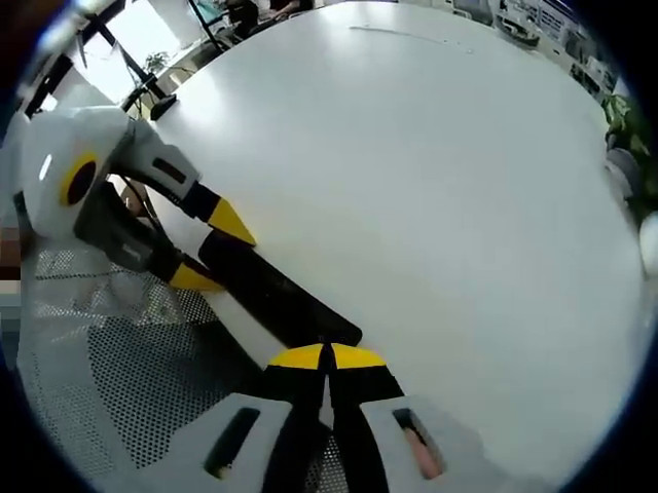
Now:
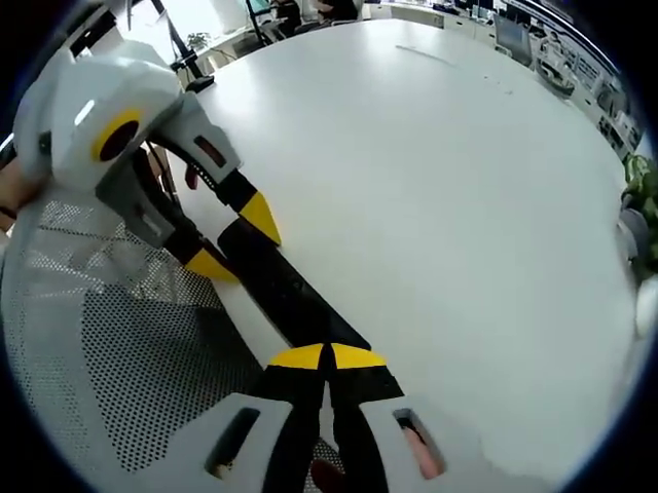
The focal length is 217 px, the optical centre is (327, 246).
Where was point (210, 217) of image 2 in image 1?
[189, 233]
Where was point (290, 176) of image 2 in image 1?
[263, 177]
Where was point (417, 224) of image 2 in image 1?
[401, 202]
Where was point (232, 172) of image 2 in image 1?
[193, 185]
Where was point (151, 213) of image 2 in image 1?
[129, 241]
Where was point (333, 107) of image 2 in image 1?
[297, 99]
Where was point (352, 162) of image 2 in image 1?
[323, 151]
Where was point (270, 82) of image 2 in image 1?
[232, 88]
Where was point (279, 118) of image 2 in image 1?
[245, 122]
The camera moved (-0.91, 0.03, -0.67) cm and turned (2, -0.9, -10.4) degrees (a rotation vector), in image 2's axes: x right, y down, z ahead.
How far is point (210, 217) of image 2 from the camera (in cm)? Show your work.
Match in image 1: (189, 233)
Lens distortion: too large to triangulate
Depth by eye ≈ 20.7 cm
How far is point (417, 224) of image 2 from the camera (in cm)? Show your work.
Match in image 1: (401, 202)
Lens distortion: small
Corrected for the turn = (401, 202) rotated by (-2, 0.9, 10.4) degrees = (410, 224)
Parallax in x = 410 - 417 = -7 px, too small to triangulate
Depth by eye ≈ 16.5 cm
